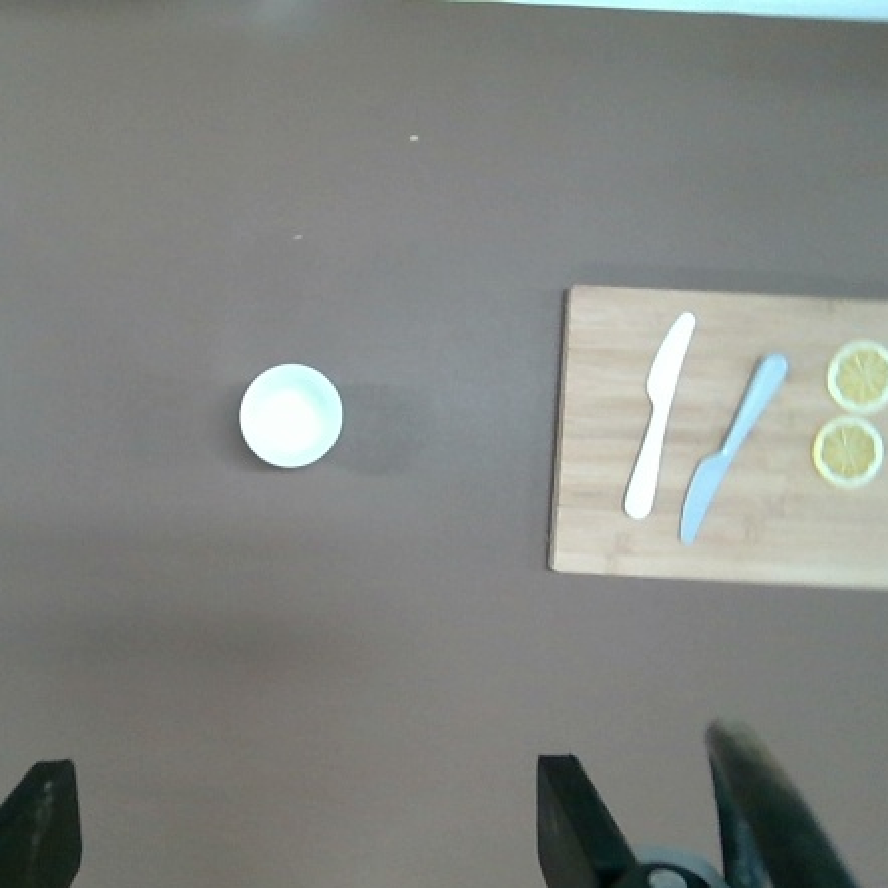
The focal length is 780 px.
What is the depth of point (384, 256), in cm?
65.0
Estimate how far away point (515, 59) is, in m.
0.64
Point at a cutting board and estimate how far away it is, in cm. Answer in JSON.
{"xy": [780, 523], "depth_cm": 64.8}
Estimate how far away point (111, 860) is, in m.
0.67
